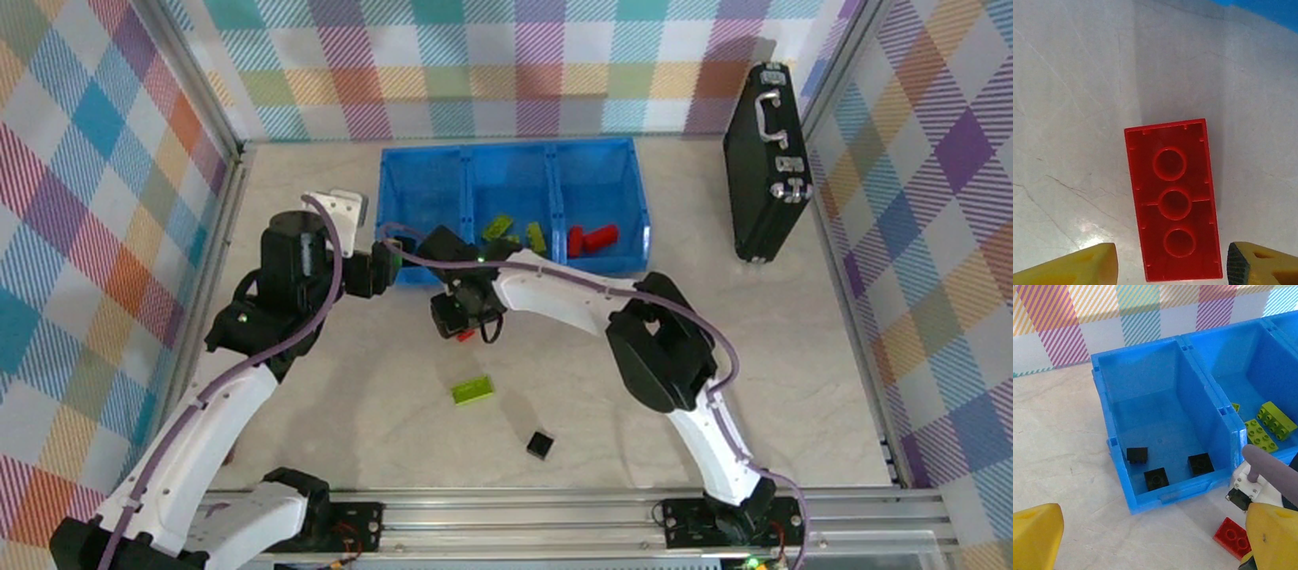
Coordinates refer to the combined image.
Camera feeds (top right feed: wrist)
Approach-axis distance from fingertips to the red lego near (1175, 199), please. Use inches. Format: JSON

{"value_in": 0.9}

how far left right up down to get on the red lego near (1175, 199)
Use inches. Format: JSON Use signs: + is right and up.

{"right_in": 0.1, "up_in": 0.3}

